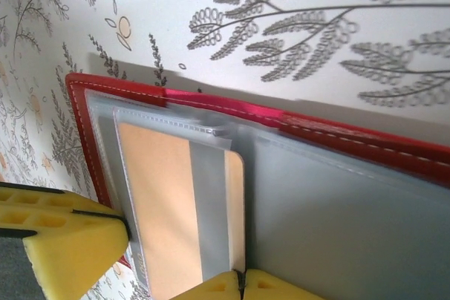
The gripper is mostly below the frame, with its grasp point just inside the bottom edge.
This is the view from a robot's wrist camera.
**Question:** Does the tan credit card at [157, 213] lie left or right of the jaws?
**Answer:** left

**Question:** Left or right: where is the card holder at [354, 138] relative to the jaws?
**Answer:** right

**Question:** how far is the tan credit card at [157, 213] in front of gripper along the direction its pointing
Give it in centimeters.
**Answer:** 2.4 centimeters

